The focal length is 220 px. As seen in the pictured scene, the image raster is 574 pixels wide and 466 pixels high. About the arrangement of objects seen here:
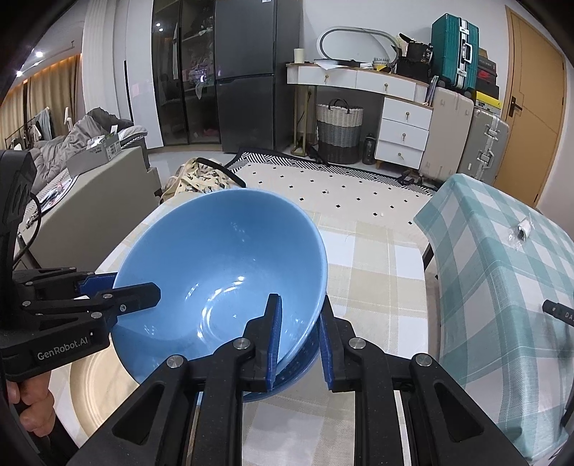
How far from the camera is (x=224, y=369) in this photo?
62 mm

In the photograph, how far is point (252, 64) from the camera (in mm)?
1114

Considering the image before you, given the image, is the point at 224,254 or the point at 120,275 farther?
the point at 224,254

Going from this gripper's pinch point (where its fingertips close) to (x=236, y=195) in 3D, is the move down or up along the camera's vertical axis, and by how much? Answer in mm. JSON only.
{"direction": "up", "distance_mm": 83}

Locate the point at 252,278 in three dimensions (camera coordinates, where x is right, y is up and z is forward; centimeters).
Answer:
(-4.1, -2.8, 19.5)

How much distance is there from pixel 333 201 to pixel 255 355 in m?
1.129

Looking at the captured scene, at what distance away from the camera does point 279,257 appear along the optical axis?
0.182 m

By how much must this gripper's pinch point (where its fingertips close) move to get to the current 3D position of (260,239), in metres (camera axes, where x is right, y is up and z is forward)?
(-0.034, 0.044, 0.063)

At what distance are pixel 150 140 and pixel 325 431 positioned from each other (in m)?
2.717

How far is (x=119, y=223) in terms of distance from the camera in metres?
0.470

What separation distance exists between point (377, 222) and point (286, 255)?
95.2cm

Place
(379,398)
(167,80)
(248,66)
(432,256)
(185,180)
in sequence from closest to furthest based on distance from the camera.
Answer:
(379,398) → (432,256) → (185,180) → (248,66) → (167,80)

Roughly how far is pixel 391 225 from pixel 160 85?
2342 millimetres

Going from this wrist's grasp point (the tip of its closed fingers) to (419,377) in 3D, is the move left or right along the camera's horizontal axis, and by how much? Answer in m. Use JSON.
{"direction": "right", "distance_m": 0.038}

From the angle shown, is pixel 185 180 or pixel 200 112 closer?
pixel 185 180

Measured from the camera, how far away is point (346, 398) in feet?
0.656

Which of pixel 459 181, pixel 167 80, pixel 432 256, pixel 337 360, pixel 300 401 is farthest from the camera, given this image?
pixel 167 80

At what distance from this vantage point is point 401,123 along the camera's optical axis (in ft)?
3.903

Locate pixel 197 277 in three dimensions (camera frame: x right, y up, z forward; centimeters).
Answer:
(-9.6, -2.9, 19.6)

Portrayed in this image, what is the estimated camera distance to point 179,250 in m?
0.187

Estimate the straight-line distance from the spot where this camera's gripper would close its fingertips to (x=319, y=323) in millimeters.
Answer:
28

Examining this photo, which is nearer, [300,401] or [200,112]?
[300,401]

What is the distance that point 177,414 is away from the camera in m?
0.045

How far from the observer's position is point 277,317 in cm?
10.1

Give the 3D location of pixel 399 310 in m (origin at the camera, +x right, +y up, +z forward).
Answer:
(0.146, -0.090, 0.283)

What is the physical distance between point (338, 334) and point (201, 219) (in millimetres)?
163

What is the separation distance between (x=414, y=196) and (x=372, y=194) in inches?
12.52
